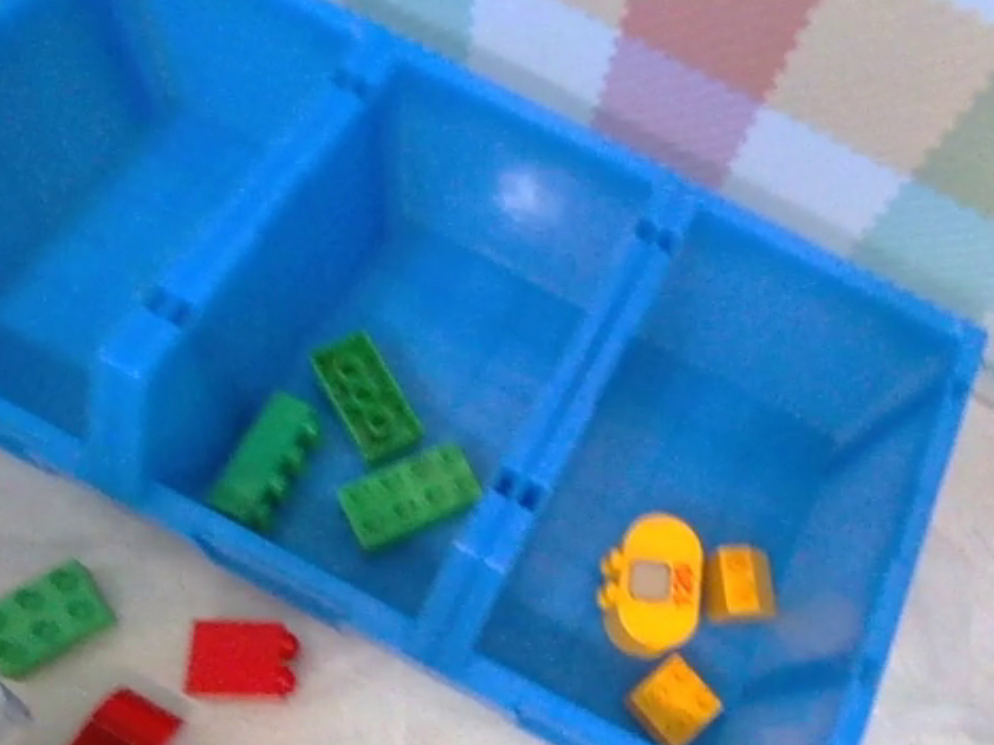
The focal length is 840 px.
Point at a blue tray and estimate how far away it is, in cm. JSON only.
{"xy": [147, 183], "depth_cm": 46.2}
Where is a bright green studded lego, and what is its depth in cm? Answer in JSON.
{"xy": [30, 627], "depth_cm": 35.9}
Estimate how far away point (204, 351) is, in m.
0.340
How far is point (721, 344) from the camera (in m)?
0.444
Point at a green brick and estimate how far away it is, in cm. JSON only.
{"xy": [355, 378], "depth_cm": 41.4}
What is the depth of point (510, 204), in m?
0.424
